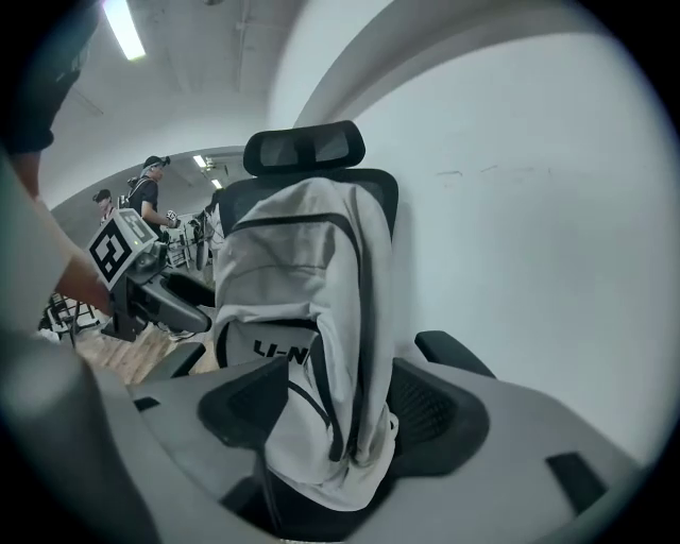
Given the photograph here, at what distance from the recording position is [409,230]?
476 millimetres

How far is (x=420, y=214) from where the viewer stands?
1.417 ft

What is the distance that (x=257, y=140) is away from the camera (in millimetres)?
365

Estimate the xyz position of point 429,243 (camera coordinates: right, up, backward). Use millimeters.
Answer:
(256, 84, -425)

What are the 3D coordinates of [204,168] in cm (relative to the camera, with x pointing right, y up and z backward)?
(-326.6, 251.0, -274.7)

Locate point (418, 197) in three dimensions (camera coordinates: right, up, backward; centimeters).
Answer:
(22.8, 22.4, -42.2)

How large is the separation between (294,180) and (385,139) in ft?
1.133

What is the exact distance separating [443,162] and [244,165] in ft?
1.798

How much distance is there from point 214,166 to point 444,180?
15.362ft

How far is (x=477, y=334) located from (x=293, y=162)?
2.314 feet

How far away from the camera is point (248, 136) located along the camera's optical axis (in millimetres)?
1606

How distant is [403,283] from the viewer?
0.516 m

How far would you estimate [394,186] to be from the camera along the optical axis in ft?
1.364

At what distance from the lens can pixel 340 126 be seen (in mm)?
385

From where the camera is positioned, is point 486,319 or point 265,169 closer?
point 486,319

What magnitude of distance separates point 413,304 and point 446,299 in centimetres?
10.5

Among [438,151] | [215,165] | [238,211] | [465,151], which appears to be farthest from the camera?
[215,165]

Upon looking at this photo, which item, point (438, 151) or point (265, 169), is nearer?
point (438, 151)

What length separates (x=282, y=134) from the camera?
1.309ft

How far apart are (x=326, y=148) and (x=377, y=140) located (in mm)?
216

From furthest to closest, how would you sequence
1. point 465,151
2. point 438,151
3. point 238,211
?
point 238,211
point 438,151
point 465,151

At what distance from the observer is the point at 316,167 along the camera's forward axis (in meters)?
0.437

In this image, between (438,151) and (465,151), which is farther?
(438,151)
